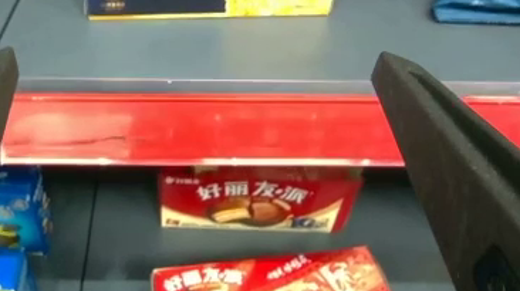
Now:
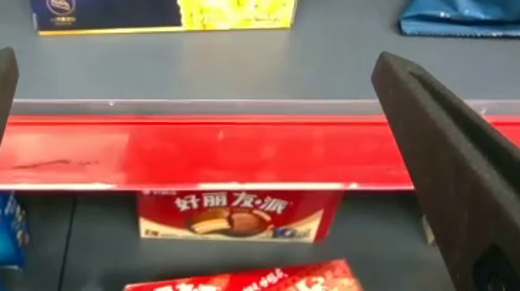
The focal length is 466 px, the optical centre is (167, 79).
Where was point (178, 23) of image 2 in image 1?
[222, 9]
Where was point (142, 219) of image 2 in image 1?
[164, 207]
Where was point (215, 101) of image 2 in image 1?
[264, 81]
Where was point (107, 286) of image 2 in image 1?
[131, 271]
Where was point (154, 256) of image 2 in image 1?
[176, 243]
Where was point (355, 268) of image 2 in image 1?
[377, 254]
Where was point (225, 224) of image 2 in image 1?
[245, 214]
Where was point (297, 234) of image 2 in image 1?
[315, 224]
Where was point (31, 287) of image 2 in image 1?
[57, 273]
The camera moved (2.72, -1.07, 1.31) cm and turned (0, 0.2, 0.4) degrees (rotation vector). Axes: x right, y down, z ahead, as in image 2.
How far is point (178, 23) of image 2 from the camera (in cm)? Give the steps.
In image 1: (222, 9)
Lens distortion: small
Without the rotation = (222, 9) rotated by (0, -0.2, -0.4) degrees = (220, 9)
Shift in x = 220 - 178 = 42 px
Pixels from centre = 220 - 167 = 53 px
Depth = (focal length * move right - pixels from centre * move ahead) / shift = (466 * 2.72 - 53 * 1.31) / 42 = (1267.52 - 69.43) / 42 = 1198.09 / 42 = 28.5 cm
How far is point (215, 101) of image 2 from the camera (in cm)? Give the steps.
In image 1: (264, 81)
Lens distortion: small
Without the rotation = (264, 81) rotated by (0, -0.2, -0.4) degrees = (262, 80)
Shift in x = 262 - 215 = 47 px
Pixels from centre = 262 - 167 = 95 px
Depth = (focal length * move right - pixels from centre * move ahead) / shift = (466 * 2.72 - 95 * 1.31) / 47 = (1267.52 - 124.45) / 47 = 1143.07 / 47 = 24.3 cm
